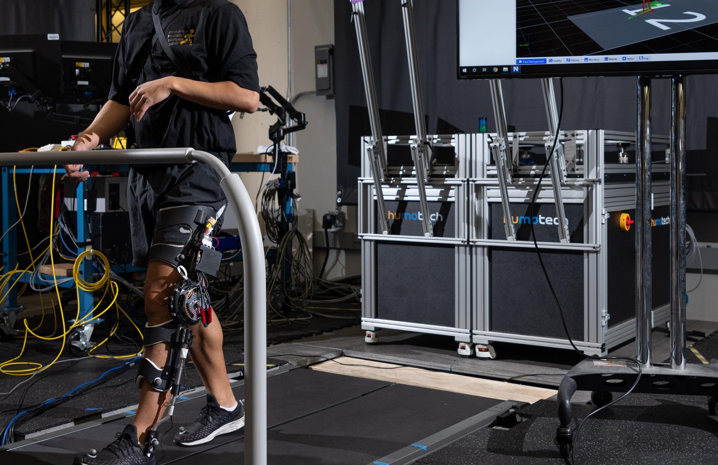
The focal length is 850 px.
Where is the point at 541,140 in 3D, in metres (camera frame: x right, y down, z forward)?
(0.79, -0.40, 3.69)

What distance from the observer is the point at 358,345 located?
4129mm

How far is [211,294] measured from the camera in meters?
5.11

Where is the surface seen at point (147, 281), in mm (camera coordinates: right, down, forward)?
(-550, 126, 2181)

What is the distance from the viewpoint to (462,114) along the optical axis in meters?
4.85

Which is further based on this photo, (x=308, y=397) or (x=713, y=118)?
(x=713, y=118)

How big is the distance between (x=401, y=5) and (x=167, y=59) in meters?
2.76

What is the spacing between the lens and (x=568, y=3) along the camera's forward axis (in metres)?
2.56

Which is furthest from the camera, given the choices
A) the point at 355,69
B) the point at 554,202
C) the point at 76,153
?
the point at 355,69

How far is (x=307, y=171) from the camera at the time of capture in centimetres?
583

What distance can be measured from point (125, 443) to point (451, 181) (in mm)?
2163

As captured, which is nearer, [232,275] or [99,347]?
[99,347]

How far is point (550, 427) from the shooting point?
2741 mm

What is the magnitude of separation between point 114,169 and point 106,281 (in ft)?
1.74

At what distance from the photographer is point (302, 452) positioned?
8.03 feet

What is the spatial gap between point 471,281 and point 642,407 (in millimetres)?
1047

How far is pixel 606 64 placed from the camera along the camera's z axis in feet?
8.26

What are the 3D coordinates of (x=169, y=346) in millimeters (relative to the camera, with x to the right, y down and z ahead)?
(-477, 286, 2129)

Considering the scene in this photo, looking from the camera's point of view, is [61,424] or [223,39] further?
[61,424]

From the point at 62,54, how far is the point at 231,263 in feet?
6.25

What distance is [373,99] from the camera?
3869 mm

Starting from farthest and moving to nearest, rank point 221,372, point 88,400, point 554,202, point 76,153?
point 554,202 → point 88,400 → point 221,372 → point 76,153

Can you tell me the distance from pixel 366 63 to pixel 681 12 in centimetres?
158
